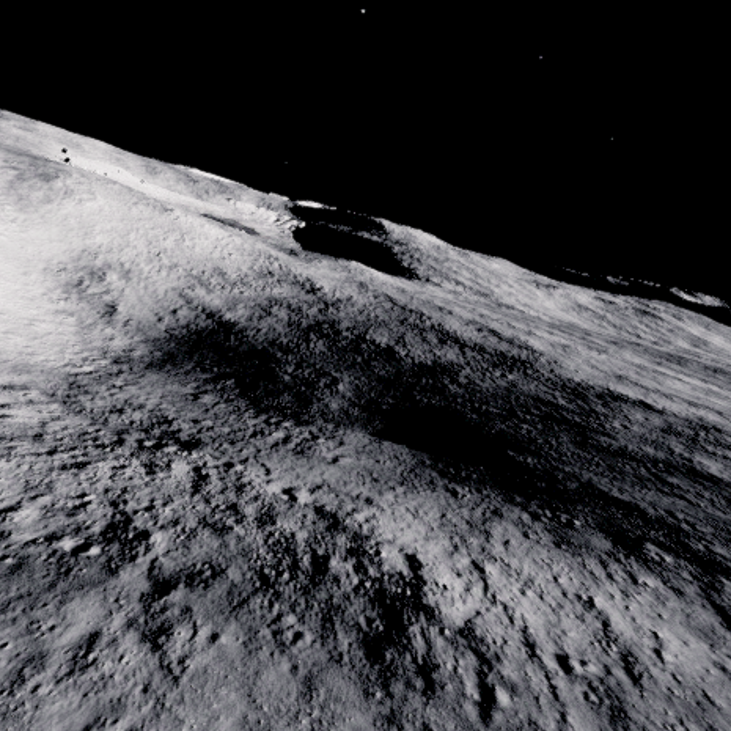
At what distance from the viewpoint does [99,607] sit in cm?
1372

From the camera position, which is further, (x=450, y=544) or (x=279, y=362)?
(x=279, y=362)

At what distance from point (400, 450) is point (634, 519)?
16.4m

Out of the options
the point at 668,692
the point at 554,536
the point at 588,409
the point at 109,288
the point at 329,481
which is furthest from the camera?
the point at 109,288

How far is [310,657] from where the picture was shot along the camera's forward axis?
1342 cm

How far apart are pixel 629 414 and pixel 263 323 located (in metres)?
50.9

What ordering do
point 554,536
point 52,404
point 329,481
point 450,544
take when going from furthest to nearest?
point 52,404 → point 329,481 → point 554,536 → point 450,544

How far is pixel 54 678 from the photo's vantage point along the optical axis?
11.1 metres

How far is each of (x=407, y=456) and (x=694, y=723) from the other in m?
24.7

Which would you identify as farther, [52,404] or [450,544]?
[52,404]

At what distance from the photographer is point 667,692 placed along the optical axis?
14744 mm

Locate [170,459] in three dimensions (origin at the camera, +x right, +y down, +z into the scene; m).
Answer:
(-10.48, 5.02, 28.05)

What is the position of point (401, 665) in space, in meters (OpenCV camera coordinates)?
(0.99, 7.86, 13.82)

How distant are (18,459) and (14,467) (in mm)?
1185

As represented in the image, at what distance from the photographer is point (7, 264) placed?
2497 inches

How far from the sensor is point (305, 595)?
16.4 m

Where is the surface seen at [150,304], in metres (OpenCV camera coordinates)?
(-30.08, -8.75, 71.30)

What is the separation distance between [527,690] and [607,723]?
6.46ft

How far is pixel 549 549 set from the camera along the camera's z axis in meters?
23.9

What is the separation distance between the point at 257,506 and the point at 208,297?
203 feet

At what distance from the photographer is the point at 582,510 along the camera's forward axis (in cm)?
2974

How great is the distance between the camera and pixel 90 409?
35.5m
